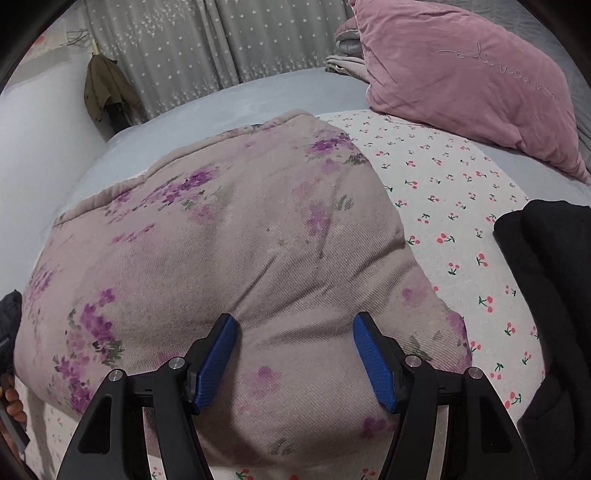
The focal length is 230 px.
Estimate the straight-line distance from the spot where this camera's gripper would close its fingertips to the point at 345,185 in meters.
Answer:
0.094

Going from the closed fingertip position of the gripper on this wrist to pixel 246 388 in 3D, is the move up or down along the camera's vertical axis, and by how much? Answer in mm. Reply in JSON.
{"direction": "down", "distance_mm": 23}

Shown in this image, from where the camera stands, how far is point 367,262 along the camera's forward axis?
122 mm

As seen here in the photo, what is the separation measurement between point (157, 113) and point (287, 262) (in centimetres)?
255.3

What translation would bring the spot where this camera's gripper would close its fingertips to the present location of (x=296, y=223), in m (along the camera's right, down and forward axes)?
(-0.001, -0.058, 0.004)

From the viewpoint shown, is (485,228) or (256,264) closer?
(256,264)

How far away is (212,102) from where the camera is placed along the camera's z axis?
745 mm

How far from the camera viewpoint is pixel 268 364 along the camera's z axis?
0.100 metres

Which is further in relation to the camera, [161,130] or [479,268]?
[161,130]

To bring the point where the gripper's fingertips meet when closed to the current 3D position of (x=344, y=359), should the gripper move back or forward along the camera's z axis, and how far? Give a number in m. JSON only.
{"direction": "back", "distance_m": 0.031}

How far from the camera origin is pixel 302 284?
11.7 centimetres

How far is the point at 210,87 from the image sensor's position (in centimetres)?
157.7

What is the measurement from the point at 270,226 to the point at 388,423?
0.121m

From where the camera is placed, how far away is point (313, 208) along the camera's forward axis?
0.138 m

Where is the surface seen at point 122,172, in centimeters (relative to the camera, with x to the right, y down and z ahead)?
(-49.9, -24.9, 47.5)

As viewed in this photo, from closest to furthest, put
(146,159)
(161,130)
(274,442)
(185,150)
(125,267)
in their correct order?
(274,442) → (125,267) → (185,150) → (146,159) → (161,130)

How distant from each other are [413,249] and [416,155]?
171 millimetres

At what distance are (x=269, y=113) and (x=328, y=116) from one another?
0.525 ft

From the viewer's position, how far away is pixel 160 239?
0.420 feet

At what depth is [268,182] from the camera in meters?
0.156

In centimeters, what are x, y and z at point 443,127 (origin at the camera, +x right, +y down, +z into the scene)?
(26.2, -23.5, 29.3)

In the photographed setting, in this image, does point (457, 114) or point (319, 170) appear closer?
point (319, 170)

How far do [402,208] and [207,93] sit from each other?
229.2 centimetres

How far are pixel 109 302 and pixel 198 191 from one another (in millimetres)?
108

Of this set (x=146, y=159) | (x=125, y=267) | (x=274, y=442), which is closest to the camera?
(x=274, y=442)

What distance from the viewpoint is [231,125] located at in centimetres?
44.5

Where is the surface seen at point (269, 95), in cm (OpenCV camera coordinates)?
(-8.5, -51.6, 58.1)
